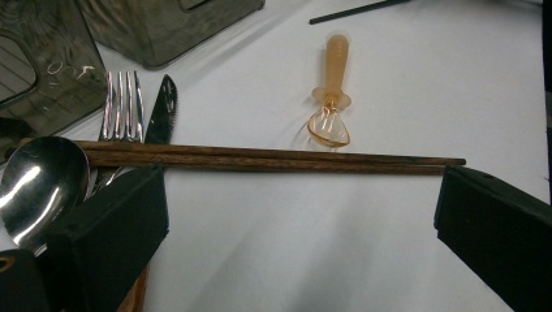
farther object (the shiny spoon located at 39,181 | the fork located at 123,108) ... the fork
straight-line distance the shiny spoon located at 39,181 to the fork located at 123,108 ... 2.6 inches
the small whisk located at 330,98 z distance from camera ... 7.6 inches
farther of pixel 177,122 and pixel 267,42 ... pixel 267,42
pixel 228,180 camera depth ... 6.1 inches
pixel 423,43 depth from viewpoint ... 10.9 inches
